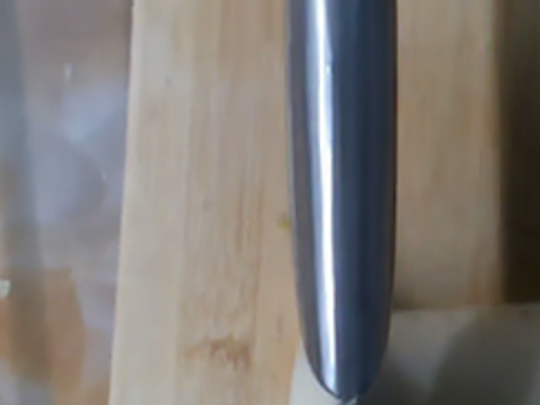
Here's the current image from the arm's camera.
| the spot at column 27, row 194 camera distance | 29.9 cm |
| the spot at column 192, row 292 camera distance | 27.8 cm |
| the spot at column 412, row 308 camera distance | 27.5 cm |
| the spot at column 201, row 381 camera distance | 27.9 cm |
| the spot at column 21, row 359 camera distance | 30.1 cm |
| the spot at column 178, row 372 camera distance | 27.9 cm |
